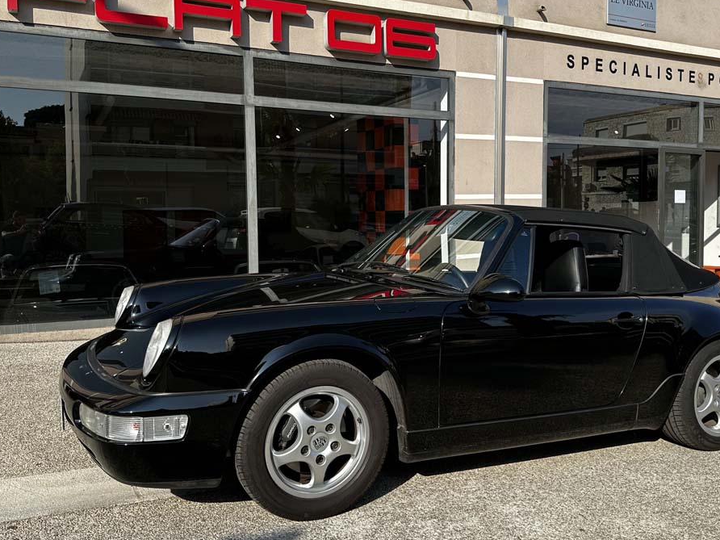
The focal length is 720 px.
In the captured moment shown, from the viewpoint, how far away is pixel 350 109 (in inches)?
329

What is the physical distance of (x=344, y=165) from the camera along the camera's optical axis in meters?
8.44

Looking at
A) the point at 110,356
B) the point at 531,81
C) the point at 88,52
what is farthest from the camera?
the point at 531,81

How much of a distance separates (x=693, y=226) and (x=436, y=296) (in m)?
8.44

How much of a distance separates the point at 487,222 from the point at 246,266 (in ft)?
14.3

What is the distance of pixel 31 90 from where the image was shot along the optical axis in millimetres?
6855

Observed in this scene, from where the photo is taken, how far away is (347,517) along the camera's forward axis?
3.29m

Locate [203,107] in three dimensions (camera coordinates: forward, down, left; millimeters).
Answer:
(7623, -1716, 1658)

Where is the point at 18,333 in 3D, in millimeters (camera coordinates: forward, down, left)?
(6972, 608, 3257)

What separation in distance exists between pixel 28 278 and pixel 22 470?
3.52 metres

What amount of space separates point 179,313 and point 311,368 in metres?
0.77

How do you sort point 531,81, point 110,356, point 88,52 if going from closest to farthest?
point 110,356
point 88,52
point 531,81

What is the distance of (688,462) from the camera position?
160 inches

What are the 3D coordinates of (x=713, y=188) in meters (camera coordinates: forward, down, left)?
(12.00, -1.38, -5.99)

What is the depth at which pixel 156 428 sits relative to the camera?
297 centimetres

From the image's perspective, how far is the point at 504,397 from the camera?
3.62 meters

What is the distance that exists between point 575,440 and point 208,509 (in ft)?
7.70

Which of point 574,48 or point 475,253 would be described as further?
point 574,48

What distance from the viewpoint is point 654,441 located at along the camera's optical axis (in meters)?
4.46

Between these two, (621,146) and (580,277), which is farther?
(621,146)

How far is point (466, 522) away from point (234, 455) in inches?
42.4

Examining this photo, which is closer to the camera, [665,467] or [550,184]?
[665,467]

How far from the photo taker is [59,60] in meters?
6.91
